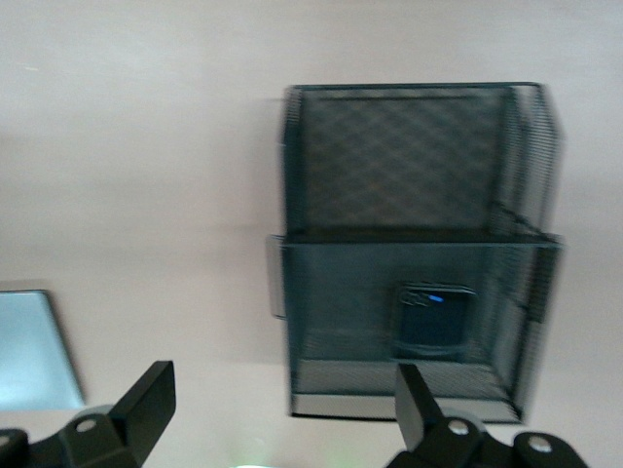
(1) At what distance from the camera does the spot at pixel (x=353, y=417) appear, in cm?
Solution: 40 cm
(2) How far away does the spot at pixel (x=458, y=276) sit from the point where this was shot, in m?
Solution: 0.49 m
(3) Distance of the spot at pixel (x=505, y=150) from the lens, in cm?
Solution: 43 cm
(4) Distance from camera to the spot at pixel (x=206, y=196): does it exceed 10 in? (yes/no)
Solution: yes
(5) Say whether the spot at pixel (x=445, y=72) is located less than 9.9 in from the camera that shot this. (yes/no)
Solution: no
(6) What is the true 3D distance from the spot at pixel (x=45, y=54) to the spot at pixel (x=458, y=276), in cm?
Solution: 57 cm
